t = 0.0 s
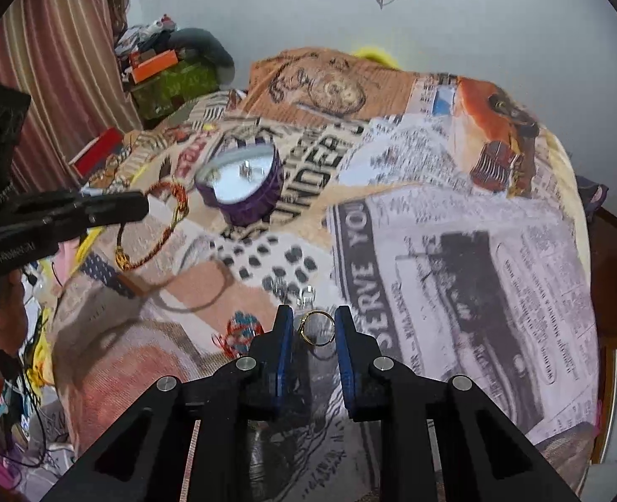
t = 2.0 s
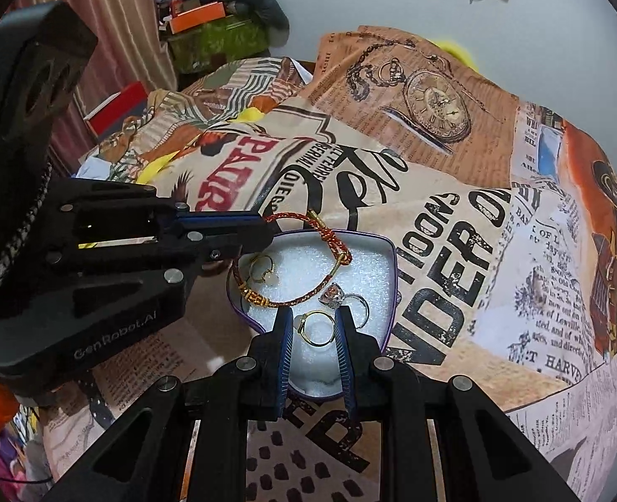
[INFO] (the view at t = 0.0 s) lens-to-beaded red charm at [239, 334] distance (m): 0.144
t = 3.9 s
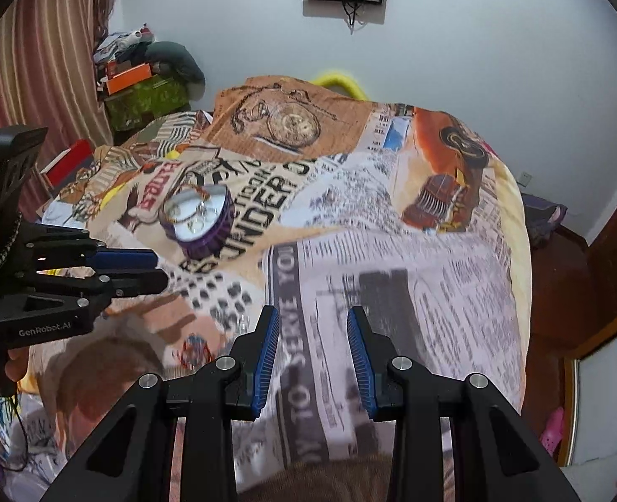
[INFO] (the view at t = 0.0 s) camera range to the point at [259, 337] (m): 0.095
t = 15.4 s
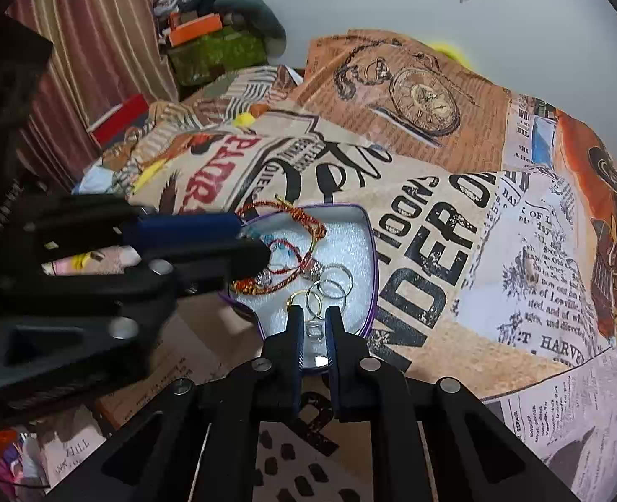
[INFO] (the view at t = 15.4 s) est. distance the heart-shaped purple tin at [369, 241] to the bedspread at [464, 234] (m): 0.083
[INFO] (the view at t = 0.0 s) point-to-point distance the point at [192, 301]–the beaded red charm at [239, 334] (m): 0.044
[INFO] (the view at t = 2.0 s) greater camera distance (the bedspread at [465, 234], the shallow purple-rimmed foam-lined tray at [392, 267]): bedspread
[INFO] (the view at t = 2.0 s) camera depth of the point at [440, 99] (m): 0.331
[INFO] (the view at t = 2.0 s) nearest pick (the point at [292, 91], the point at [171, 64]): point at [292, 91]
